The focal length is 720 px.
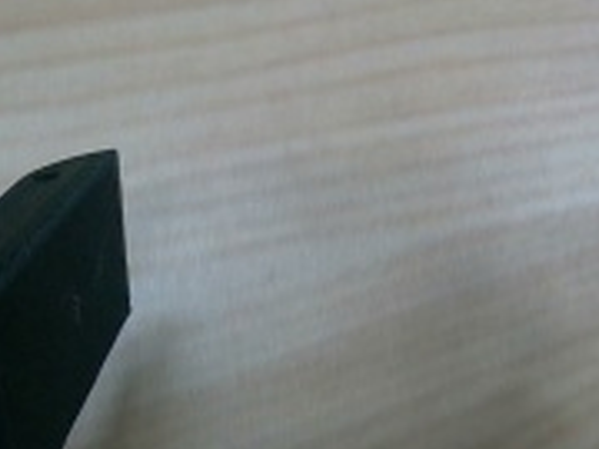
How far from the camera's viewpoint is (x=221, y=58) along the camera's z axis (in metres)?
0.140

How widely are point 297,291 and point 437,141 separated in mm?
40

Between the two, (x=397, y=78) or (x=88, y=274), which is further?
(x=397, y=78)

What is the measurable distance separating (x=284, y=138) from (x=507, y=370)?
5.6 centimetres

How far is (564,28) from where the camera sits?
149 mm

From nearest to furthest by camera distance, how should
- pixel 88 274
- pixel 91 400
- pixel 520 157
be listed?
pixel 88 274, pixel 91 400, pixel 520 157

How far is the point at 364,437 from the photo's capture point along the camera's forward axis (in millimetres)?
110

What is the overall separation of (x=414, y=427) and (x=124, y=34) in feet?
0.298

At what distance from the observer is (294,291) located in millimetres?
120

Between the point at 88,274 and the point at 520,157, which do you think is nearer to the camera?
the point at 88,274

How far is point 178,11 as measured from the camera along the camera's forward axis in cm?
14.4

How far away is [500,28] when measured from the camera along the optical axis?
14.7 centimetres

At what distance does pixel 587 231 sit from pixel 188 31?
8.5 cm

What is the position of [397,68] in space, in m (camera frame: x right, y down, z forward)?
(0.020, -0.031, 0.141)

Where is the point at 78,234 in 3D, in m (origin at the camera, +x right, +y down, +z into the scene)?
(-0.025, 0.001, 0.083)

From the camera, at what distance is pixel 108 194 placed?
0.296 feet

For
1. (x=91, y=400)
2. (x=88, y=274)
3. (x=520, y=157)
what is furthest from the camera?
(x=520, y=157)

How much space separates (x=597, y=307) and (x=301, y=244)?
51 millimetres

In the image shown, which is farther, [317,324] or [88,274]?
[317,324]

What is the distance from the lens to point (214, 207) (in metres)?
0.126

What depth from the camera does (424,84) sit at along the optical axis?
0.140m

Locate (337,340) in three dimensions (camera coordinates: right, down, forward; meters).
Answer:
(0.006, 0.018, 0.116)
